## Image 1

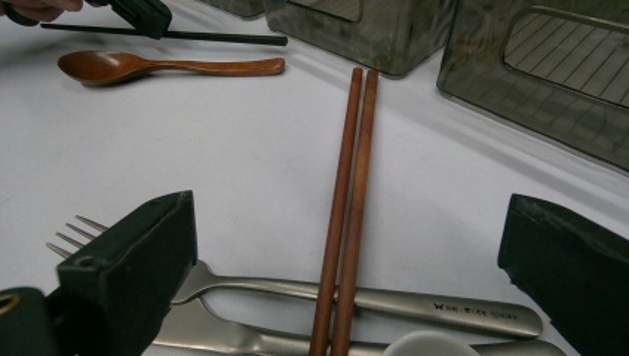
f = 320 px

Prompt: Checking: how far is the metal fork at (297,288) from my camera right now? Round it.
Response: 13 cm

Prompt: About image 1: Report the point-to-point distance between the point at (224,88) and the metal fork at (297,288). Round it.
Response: 17 cm

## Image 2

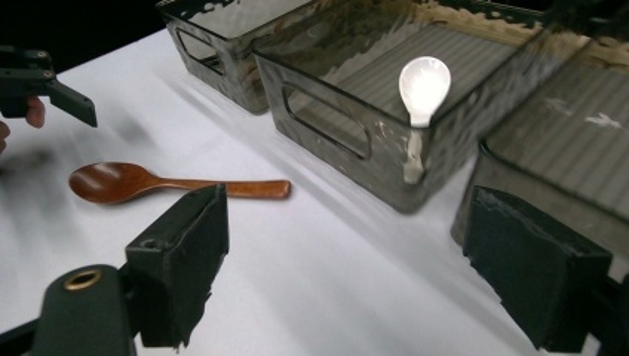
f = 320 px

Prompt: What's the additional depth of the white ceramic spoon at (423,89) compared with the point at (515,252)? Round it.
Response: 20 cm

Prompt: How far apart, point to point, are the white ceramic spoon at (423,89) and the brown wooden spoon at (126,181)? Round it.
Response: 26 cm

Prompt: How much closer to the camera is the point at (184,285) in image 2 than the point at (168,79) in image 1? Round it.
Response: 19 cm

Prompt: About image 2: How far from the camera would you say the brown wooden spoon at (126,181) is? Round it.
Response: 26 cm

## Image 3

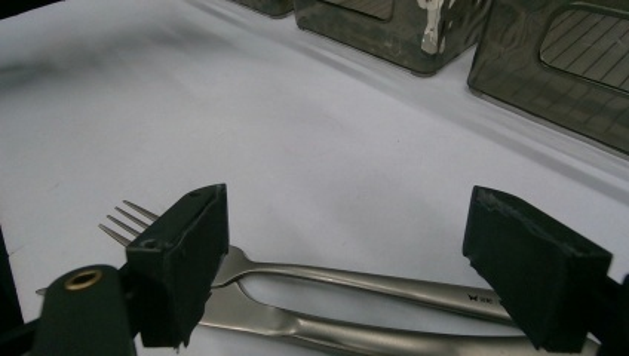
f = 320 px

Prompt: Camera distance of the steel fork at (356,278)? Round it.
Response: 14 cm

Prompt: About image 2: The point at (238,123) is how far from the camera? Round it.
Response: 31 cm

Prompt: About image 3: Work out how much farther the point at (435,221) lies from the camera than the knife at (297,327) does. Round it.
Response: 3 cm

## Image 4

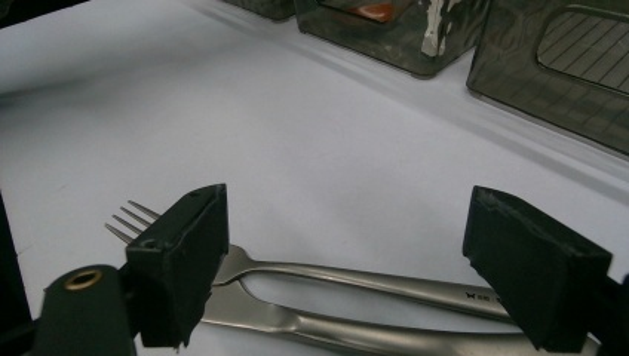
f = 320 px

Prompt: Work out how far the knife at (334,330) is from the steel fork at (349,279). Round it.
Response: 2 cm

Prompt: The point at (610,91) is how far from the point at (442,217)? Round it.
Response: 10 cm

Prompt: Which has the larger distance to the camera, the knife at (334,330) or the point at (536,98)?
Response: the point at (536,98)

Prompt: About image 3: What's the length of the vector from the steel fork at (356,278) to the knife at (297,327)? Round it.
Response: 3 cm

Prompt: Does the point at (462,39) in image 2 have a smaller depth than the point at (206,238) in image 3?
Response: no

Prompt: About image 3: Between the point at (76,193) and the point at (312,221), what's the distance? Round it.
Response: 15 cm

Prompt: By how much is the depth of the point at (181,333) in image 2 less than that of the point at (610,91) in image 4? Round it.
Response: 9 cm

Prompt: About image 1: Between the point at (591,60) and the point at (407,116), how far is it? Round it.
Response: 14 cm

